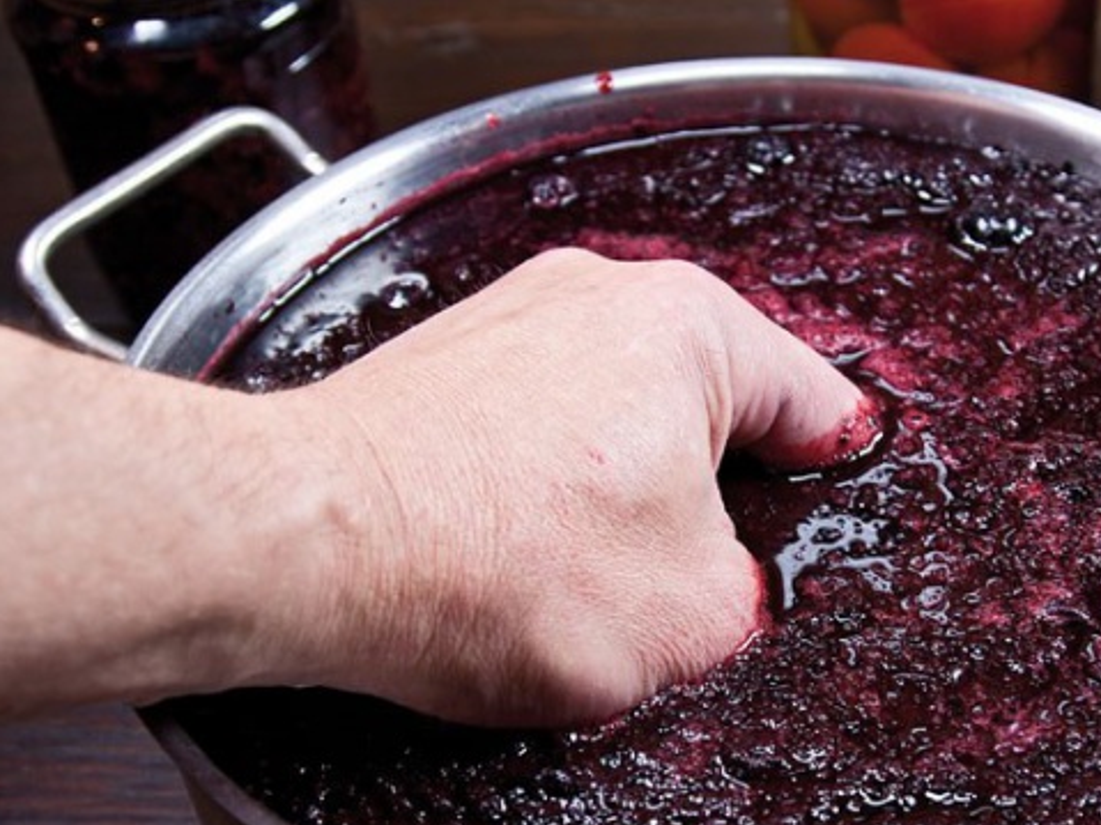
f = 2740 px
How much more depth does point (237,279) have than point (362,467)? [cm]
Close to 13.1cm.
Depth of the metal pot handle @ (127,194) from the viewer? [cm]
Its depth is about 68.7cm.
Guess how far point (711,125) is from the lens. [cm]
Looks like 75.3cm.
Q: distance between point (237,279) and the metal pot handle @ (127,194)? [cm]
Approximately 3.4cm.
